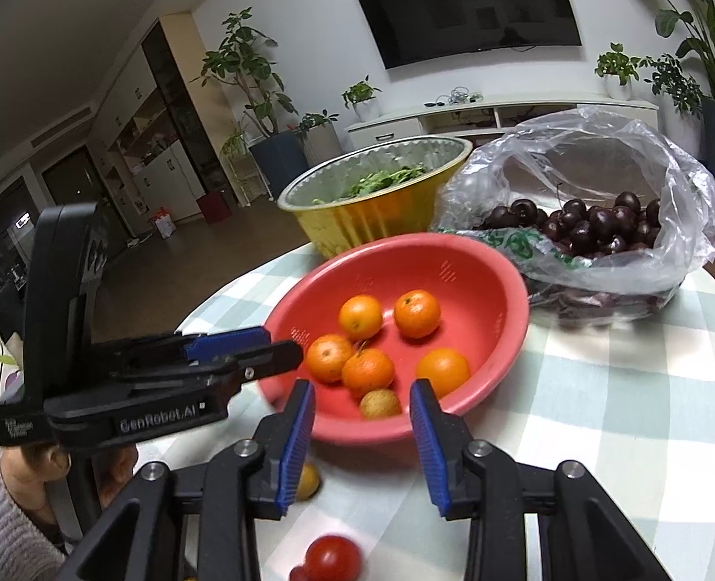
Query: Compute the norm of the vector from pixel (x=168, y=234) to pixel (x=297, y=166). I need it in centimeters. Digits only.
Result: 221.4
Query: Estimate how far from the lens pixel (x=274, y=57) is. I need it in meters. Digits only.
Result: 2.112
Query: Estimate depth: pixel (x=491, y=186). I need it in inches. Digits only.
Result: 11.5
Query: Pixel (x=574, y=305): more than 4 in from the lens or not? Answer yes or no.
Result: yes
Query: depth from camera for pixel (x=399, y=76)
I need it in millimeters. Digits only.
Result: 1911
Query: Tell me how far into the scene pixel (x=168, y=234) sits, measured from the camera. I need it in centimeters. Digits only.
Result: 352.7
